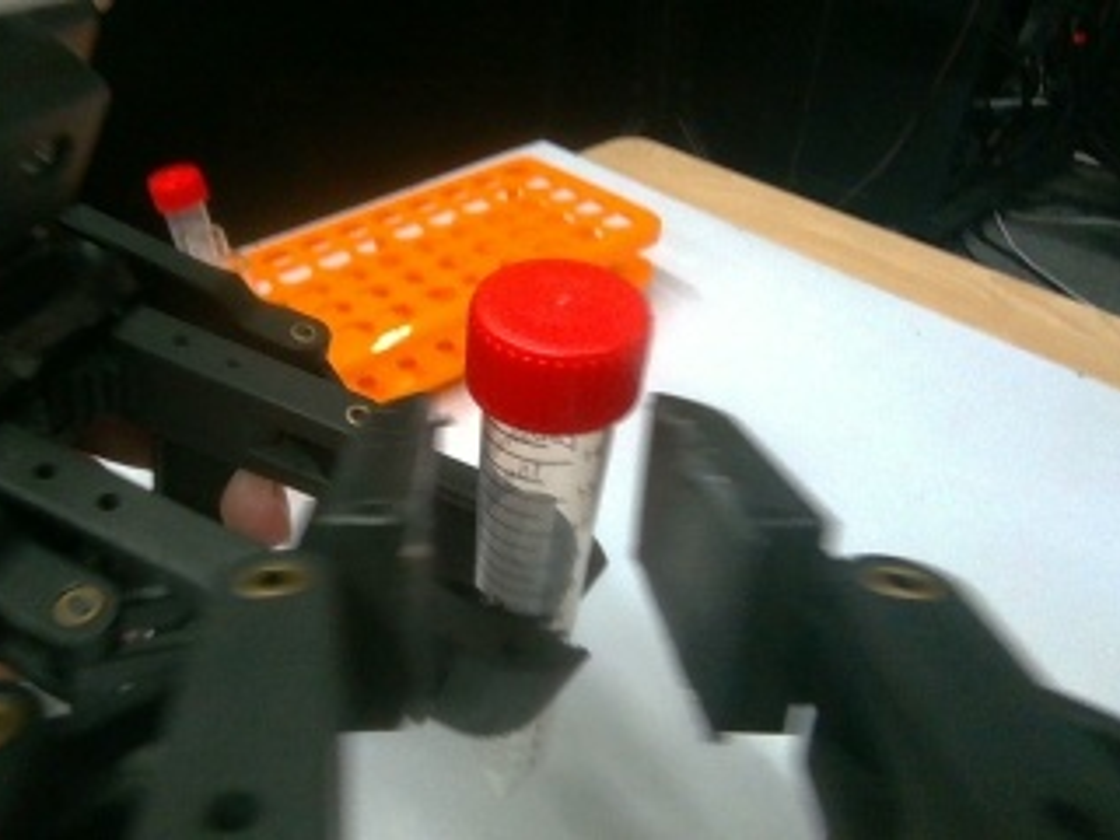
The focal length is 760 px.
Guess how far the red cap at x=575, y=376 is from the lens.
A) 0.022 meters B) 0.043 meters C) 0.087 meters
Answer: C
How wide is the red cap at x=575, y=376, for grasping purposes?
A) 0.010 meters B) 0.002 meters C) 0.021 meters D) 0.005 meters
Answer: C
